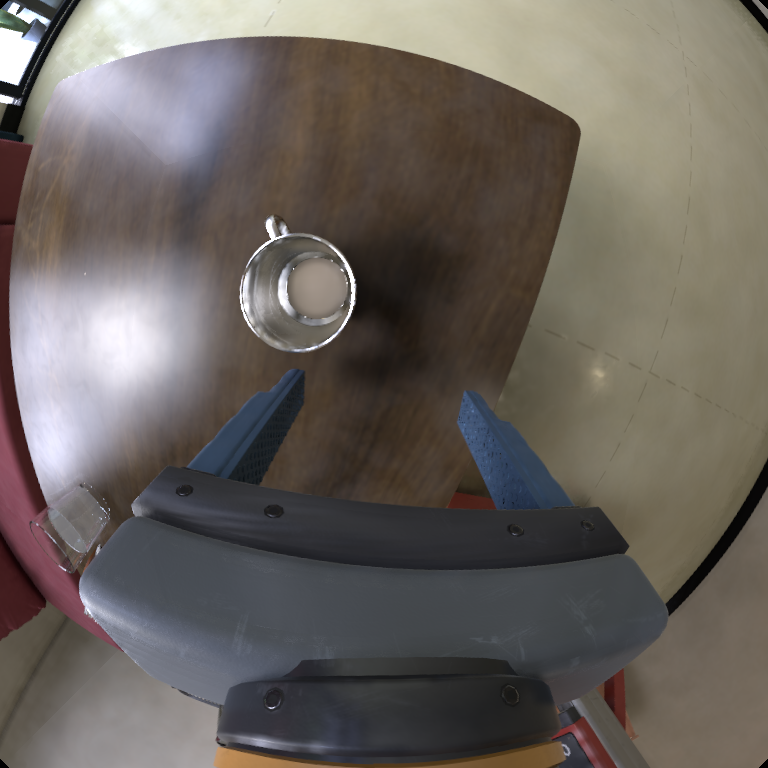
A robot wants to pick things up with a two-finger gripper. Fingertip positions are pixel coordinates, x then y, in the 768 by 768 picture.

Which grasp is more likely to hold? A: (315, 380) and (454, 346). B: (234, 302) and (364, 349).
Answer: B

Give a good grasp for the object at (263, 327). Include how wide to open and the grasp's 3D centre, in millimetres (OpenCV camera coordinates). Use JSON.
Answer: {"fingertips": [[298, 205], [322, 351]], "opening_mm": 90, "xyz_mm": [-44, -62, 179]}

